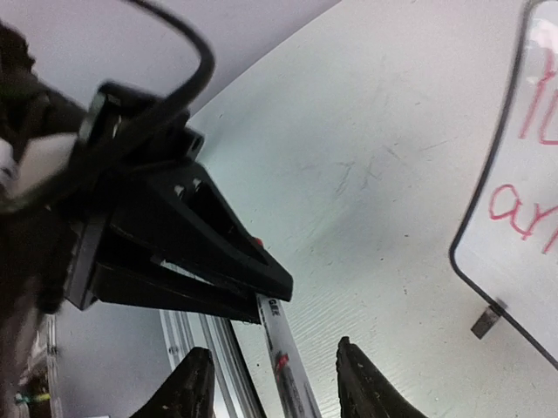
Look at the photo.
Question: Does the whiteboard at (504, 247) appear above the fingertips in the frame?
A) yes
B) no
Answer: A

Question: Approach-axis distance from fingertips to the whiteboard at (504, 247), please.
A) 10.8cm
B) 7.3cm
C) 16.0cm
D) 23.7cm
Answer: B

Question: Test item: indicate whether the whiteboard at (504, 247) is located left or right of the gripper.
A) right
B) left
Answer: A

